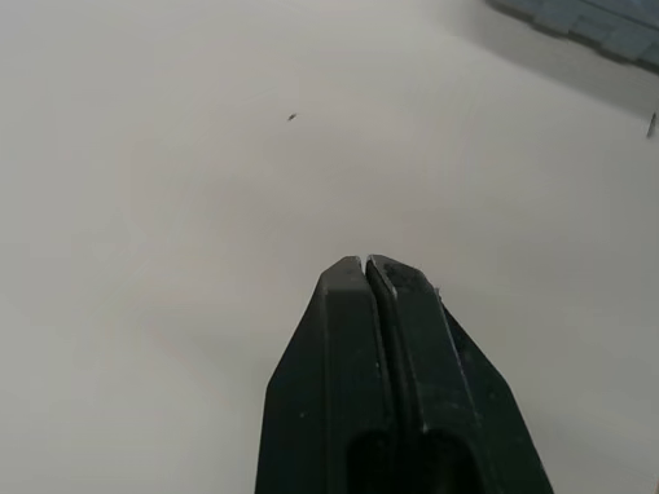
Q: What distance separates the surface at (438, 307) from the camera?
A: ~73 mm
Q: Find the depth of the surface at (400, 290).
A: ~76 mm
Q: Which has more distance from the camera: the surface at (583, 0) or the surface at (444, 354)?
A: the surface at (583, 0)
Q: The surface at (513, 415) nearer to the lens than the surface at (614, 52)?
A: yes
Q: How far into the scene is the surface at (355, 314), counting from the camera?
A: ~72 mm
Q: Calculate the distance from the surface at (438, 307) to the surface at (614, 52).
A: ~157 mm
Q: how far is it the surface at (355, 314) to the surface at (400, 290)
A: ~8 mm
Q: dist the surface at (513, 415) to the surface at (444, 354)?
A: ~10 mm
